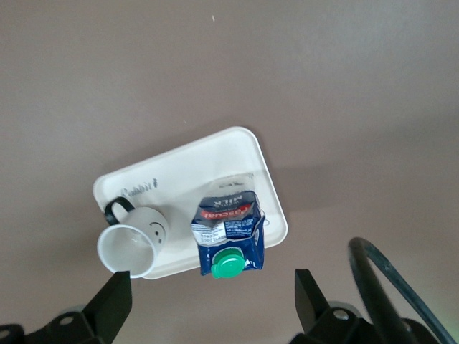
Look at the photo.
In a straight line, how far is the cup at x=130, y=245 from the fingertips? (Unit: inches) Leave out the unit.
14.1
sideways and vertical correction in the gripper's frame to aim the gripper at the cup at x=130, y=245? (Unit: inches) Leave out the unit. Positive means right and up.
-6.3, -4.0
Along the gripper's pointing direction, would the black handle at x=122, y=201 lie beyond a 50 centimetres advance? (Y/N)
N
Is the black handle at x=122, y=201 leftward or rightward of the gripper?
left
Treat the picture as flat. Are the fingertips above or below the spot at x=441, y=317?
above
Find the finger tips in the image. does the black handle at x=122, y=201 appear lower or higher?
higher
